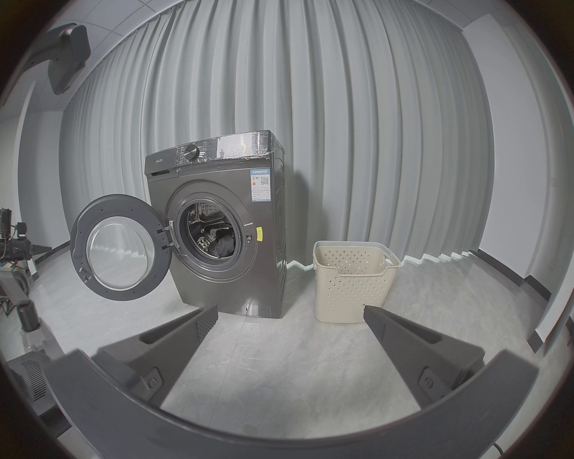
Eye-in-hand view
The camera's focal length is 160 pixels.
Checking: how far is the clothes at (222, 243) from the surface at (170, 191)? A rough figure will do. 34 centimetres
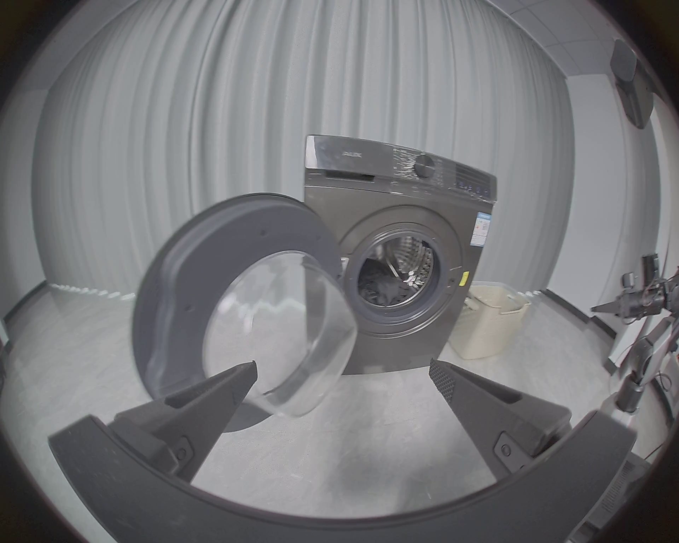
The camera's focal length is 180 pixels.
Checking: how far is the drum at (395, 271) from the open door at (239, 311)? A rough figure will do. 67 centimetres
